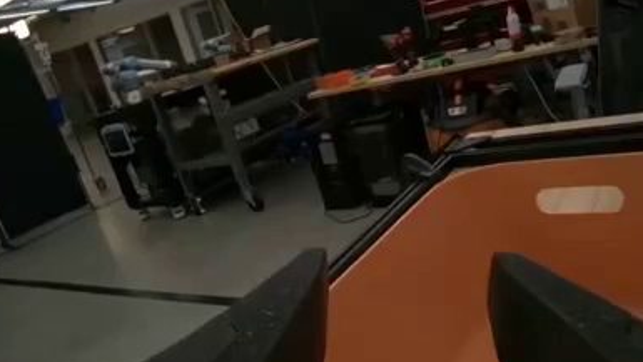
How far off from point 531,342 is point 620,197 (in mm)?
348

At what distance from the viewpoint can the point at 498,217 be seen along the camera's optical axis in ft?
1.391

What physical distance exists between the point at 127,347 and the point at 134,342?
1.33 inches

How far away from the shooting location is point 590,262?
39.1 cm

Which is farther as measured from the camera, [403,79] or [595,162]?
[403,79]

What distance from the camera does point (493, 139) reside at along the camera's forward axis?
0.852 meters

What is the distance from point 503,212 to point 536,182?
0.036 m

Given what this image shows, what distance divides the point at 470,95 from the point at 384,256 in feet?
9.283

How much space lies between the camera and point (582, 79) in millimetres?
2339

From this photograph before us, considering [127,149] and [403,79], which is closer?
[403,79]

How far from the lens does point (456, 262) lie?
1.341ft

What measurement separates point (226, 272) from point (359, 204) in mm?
848

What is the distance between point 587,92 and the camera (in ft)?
7.708

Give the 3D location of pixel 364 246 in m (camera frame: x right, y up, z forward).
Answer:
(0.050, -0.073, 0.606)

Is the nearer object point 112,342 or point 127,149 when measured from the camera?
point 112,342

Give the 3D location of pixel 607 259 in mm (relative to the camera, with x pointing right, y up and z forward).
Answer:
(211, -58, 382)

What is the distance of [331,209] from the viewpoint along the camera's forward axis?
336.7cm

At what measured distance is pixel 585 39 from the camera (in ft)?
8.430

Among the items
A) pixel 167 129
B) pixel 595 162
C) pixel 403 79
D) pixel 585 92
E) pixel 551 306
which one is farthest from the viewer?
pixel 167 129

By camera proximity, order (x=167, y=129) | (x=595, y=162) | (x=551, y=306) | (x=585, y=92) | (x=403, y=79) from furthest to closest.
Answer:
(x=167, y=129) → (x=403, y=79) → (x=585, y=92) → (x=595, y=162) → (x=551, y=306)

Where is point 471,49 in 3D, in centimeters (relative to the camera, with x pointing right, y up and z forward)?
(92.4, 80.8, 324.8)

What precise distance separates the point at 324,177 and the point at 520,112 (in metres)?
1.187

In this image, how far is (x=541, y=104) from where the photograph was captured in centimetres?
281.0
